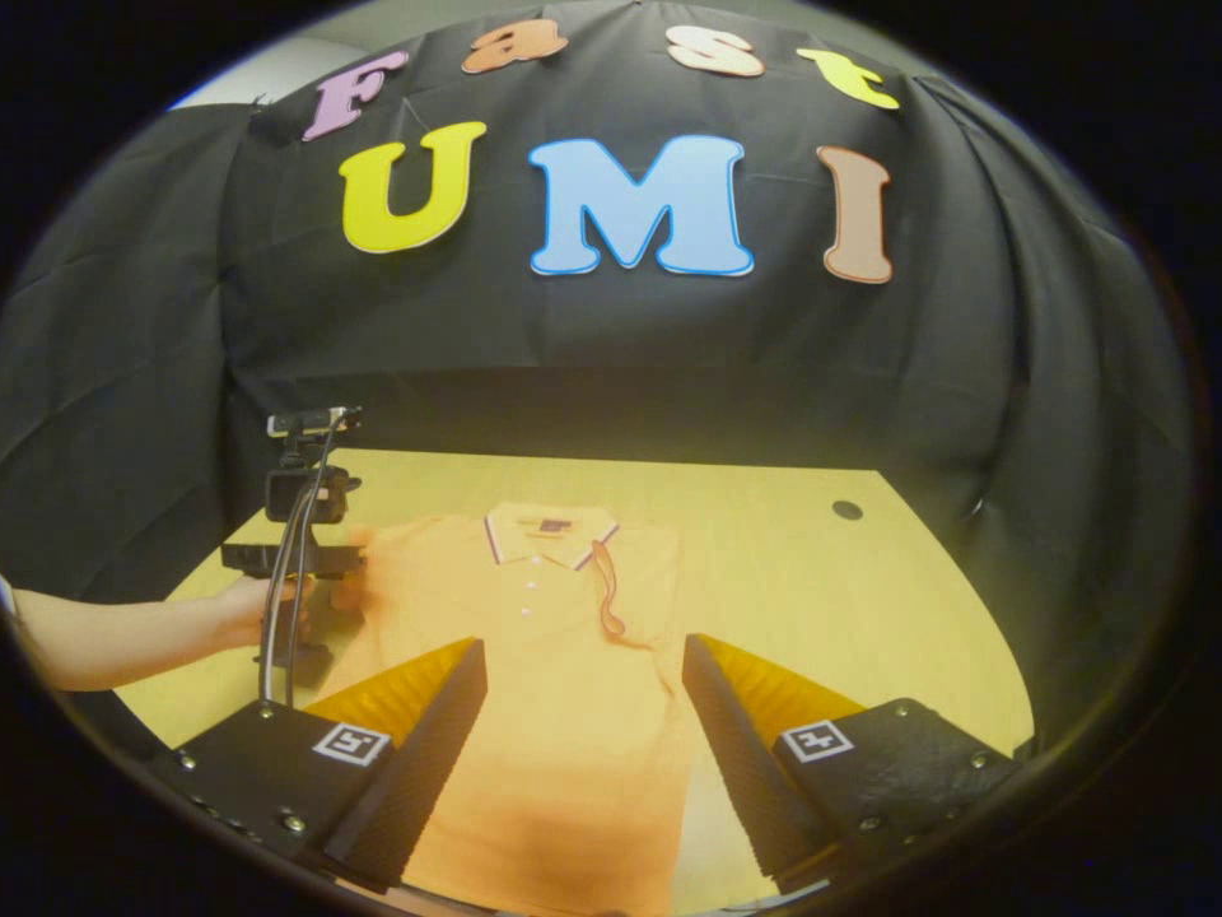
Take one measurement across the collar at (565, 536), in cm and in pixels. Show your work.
True size ≈ 15.8 cm
Edges: (487, 533), (608, 539)
Size in pixels = √((608 - 487)² + (539 - 533)²) = 121 px
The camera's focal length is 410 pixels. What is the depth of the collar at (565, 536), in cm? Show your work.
Depth = focal length · true size / size in pixels = 410 · 15.8 / 121 = 53.5 cm
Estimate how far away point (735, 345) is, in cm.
59.9
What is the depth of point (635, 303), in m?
0.59
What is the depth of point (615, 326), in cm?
61.1
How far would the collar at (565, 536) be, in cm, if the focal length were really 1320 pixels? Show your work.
Depth = focal length · true size / size in pixels = 1320 · 15.8 / 121 = 172.4 cm
